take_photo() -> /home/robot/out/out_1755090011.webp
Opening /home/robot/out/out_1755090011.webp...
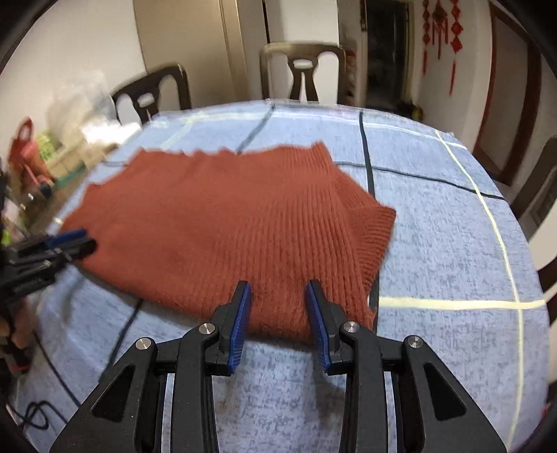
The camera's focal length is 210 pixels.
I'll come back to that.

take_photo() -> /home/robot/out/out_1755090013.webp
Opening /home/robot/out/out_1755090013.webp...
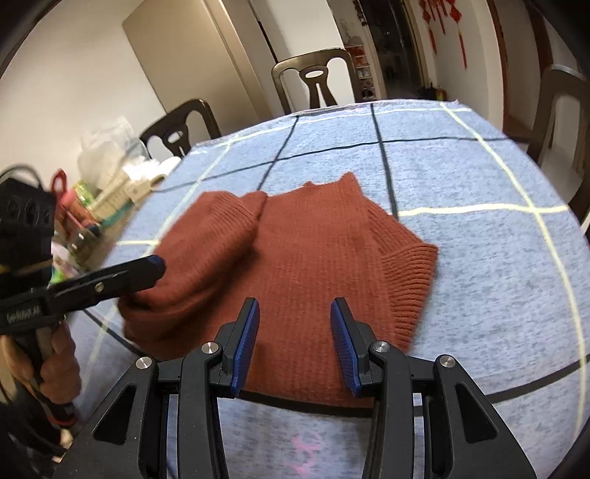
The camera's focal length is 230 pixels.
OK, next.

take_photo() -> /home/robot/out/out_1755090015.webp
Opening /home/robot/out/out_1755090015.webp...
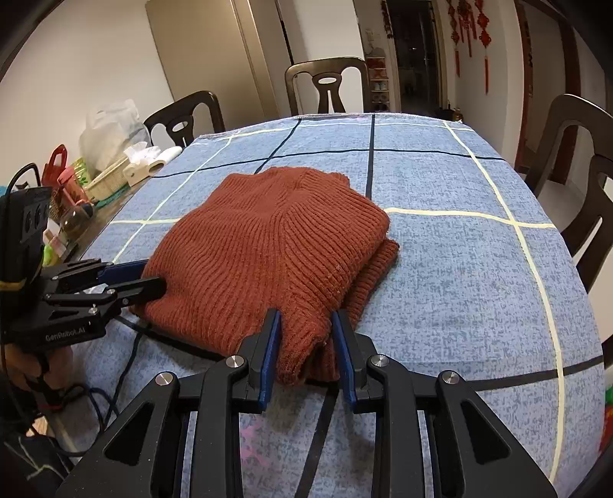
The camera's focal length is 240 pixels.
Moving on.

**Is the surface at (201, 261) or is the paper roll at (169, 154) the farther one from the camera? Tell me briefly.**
The paper roll at (169, 154).

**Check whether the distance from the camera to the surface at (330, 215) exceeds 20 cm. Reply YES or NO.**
NO

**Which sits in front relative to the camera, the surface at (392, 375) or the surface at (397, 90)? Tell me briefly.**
Closer: the surface at (392, 375)

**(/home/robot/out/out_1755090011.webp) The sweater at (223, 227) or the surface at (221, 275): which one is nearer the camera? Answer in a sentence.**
The surface at (221, 275) is closer to the camera.

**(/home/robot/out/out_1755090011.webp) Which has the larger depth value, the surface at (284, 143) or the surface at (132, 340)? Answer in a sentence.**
The more distant is the surface at (284, 143).

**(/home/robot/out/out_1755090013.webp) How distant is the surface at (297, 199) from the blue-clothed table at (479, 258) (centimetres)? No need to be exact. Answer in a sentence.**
I'd say 18 cm.

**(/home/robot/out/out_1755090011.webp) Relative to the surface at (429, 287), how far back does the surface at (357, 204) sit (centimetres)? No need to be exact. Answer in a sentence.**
That's about 4 cm.

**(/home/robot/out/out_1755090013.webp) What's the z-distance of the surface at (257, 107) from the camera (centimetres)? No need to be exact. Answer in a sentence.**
It's 97 cm away.

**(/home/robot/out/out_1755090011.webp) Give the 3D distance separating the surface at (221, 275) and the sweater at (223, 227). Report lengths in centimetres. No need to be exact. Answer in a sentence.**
That's roughly 4 cm.

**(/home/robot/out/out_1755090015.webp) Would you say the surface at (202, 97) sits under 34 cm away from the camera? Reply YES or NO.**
NO

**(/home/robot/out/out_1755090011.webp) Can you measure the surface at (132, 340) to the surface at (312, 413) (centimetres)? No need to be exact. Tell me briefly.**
Looks like 13 cm.

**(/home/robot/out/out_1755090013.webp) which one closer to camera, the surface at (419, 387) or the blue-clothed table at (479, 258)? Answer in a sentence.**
That would be the surface at (419, 387).

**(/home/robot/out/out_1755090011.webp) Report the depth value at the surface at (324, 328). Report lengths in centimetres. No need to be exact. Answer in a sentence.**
The depth is 8 cm.

